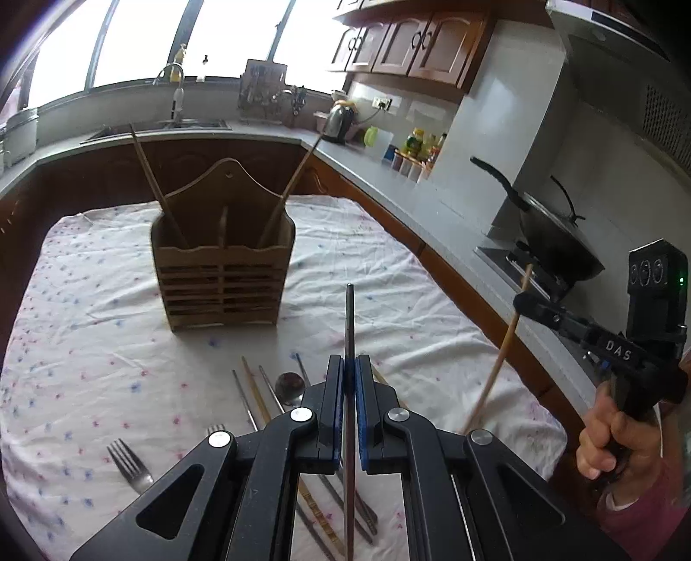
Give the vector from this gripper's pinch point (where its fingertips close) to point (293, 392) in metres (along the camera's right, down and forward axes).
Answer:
(-0.060, 0.076, 0.153)

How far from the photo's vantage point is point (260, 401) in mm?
269

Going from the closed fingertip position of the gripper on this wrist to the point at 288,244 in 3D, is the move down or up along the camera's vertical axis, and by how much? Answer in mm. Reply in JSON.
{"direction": "up", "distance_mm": 87}

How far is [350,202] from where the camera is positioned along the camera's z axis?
770 mm

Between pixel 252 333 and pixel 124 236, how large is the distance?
0.339m

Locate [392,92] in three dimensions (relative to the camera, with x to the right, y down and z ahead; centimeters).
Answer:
(31.2, -137.0, 143.6)

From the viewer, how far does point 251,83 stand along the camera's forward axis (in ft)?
3.832

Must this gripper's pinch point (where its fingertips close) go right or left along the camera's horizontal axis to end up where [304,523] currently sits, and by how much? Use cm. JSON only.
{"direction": "left", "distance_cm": 4.0}

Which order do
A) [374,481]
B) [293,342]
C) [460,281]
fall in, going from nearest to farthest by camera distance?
[374,481] < [293,342] < [460,281]

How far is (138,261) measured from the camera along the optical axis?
0.347 m

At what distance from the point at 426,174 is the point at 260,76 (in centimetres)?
117.1

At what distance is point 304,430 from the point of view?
2.84 inches

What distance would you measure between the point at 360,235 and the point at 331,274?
17.6 cm

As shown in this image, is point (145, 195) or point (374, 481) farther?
point (145, 195)

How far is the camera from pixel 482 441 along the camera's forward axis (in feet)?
0.209

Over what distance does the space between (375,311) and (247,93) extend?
159.9cm

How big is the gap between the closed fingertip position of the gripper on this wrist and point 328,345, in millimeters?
237

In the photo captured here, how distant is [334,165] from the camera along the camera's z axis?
39.84 inches

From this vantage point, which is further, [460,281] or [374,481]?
[460,281]

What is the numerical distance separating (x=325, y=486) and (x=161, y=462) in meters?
0.166

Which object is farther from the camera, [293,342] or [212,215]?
[293,342]

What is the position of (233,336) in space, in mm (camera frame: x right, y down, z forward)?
(-146, 56, 323)

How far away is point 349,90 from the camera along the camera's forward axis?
1.717 meters

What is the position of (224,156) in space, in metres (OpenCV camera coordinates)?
(-0.581, -0.656, 1.064)

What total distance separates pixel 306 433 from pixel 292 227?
244mm

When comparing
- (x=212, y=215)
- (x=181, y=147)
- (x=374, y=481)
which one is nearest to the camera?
(x=374, y=481)

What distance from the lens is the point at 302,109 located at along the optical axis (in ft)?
4.905
